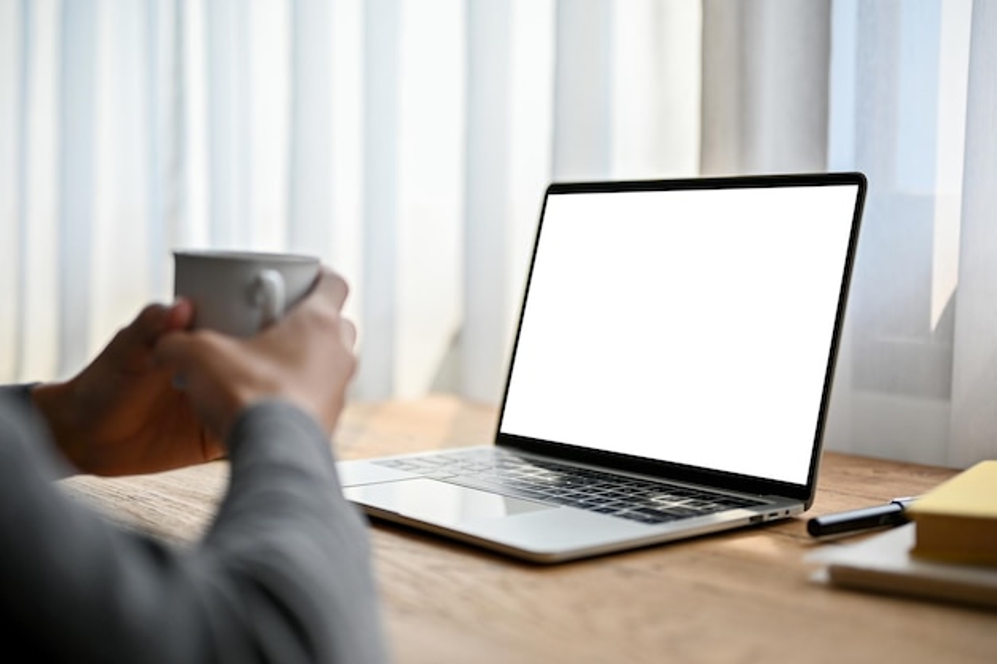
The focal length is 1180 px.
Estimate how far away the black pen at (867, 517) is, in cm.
83.1
